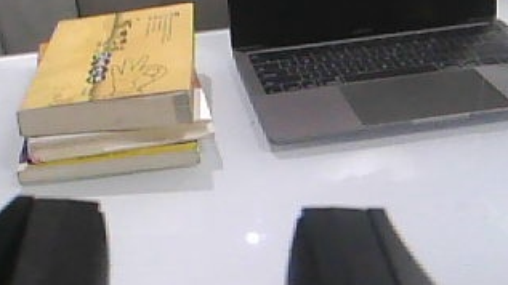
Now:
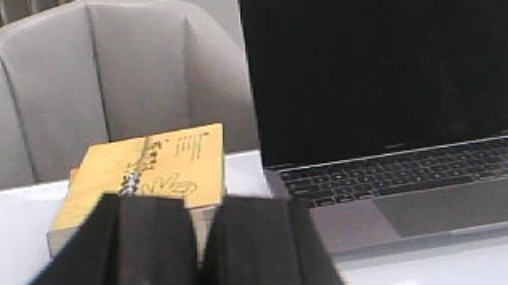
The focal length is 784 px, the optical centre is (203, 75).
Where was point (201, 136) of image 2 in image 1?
[172, 17]
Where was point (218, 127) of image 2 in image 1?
[190, 7]
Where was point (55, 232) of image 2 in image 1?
[25, 112]
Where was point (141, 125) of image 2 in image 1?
out of view
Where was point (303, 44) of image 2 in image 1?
out of view
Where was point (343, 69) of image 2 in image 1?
out of view
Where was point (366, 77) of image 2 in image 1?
out of view
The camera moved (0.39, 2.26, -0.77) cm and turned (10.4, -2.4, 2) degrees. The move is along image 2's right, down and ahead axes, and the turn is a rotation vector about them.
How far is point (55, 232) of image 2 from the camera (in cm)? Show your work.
Same point in image 1: (25, 112)
Lens distortion: small
With the camera's turn undone = (25, 112) rotated by (-10.4, 2.4, -2) degrees = (59, 262)
Disparity in y = 262 - 232 = 30 px
Pixels from centre = 262 - 75 = 187 px
Depth = (focal length × move down - pixels from centre × move ahead) / disparity = (784 × 2.26 - 187 × (-0.77)) / 30 = (1771.84 - (-143.99)) / 30 = 1915.83 / 30 = 63.9 cm
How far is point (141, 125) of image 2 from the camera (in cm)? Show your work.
Same point in image 1: out of view, so can't triangulate
Depth ≈ 120.2 cm
